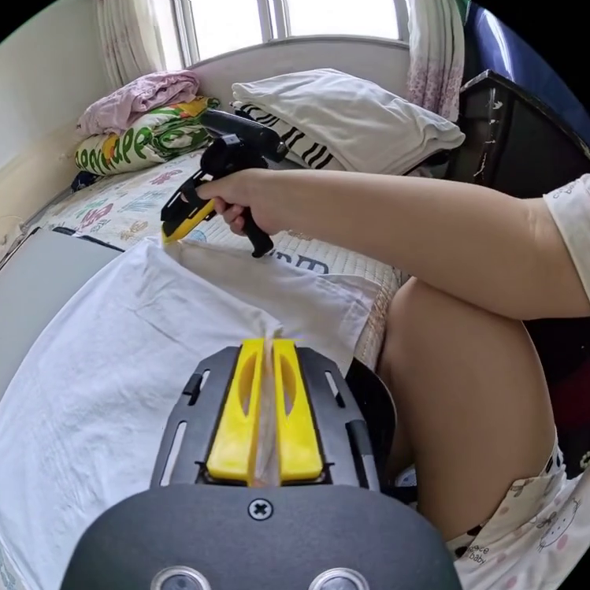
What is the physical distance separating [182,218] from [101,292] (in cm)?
20.3

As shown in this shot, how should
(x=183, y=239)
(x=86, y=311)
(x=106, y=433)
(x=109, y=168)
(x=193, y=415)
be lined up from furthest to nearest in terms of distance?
(x=109, y=168)
(x=183, y=239)
(x=86, y=311)
(x=106, y=433)
(x=193, y=415)

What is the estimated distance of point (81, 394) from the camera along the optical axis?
187 mm

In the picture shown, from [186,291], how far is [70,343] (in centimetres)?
23.0

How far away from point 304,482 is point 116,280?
442mm

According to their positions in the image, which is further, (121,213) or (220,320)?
(121,213)

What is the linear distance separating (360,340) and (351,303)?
59mm

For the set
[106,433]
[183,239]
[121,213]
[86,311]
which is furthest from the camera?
[121,213]

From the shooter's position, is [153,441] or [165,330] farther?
[165,330]

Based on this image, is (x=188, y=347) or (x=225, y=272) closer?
(x=188, y=347)

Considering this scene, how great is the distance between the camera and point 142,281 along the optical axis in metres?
0.321

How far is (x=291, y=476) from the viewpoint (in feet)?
0.172

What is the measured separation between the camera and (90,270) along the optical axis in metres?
0.366

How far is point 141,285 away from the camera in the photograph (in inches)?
12.40

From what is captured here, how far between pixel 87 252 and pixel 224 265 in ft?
1.439

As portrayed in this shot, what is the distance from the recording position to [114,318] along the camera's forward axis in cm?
27.0

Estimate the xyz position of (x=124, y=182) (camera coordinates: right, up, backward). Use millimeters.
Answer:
(-985, 743, -1029)

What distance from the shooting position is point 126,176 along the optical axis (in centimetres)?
117.1

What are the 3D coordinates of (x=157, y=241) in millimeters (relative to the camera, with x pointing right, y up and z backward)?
(-288, 126, -418)

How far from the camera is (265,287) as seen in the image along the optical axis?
33.5cm

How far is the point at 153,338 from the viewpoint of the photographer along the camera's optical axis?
24.4 cm

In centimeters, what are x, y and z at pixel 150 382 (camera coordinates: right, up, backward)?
(-16.4, -9.5, -20.6)

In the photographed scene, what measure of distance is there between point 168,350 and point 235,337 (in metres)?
0.085
